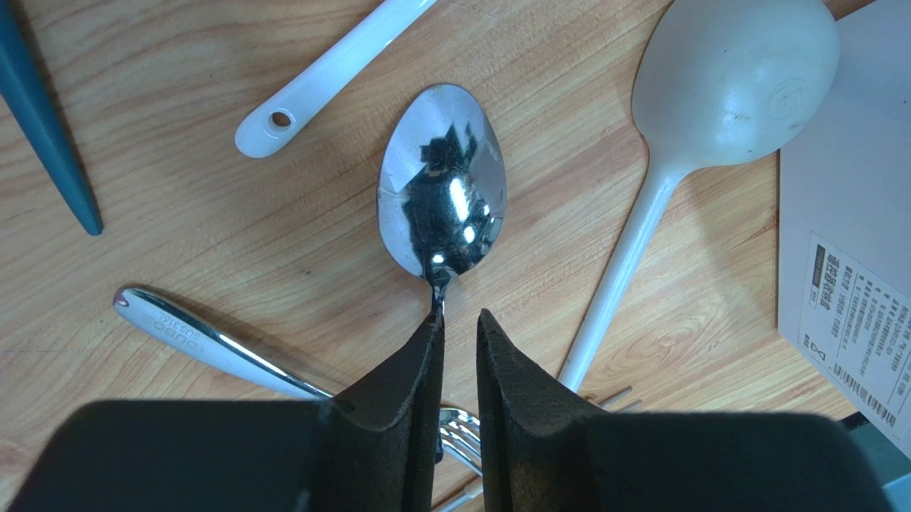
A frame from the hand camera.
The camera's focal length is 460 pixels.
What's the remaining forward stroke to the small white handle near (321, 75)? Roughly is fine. 18 mm
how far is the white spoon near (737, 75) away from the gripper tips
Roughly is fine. 99 mm
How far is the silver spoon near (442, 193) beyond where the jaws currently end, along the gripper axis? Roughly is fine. 12 mm
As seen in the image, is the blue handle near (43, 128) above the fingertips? Yes
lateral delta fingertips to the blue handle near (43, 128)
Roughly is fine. 89 mm to the left
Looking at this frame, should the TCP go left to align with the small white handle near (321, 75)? Yes
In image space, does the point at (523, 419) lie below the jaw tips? Yes
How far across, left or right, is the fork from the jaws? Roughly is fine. 1 mm to the right
